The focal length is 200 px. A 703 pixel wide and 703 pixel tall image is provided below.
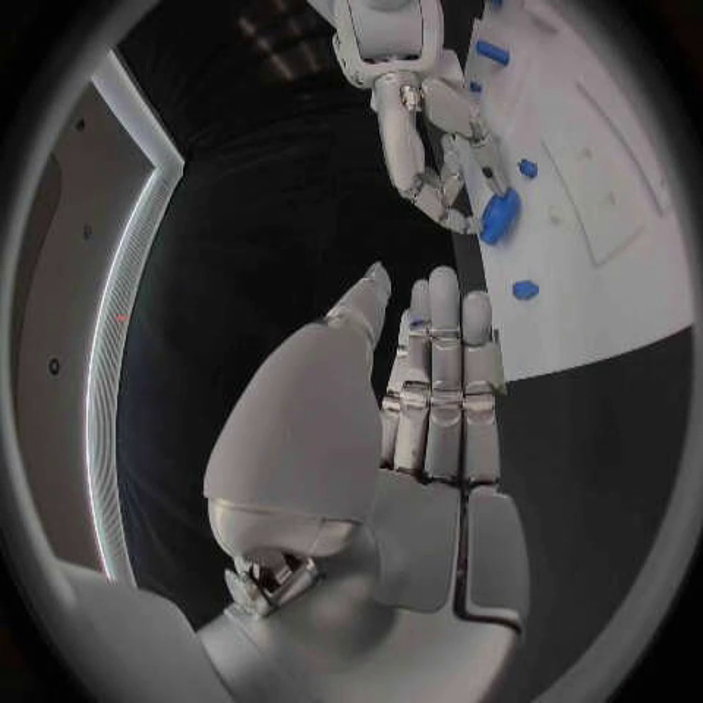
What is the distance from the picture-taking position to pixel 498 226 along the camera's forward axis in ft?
0.614

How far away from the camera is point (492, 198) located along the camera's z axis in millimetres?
190

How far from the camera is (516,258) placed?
18.0 centimetres

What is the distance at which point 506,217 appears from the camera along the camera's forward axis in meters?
0.174
